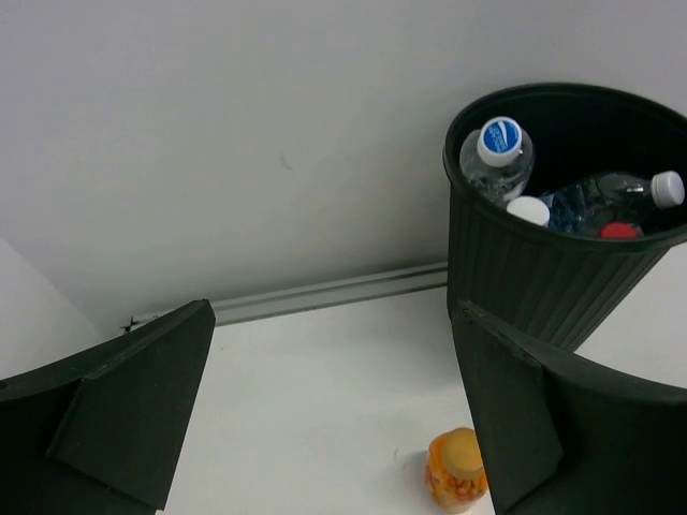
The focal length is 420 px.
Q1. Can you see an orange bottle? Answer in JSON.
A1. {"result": true}

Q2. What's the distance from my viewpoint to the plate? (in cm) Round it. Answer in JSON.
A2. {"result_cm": null}

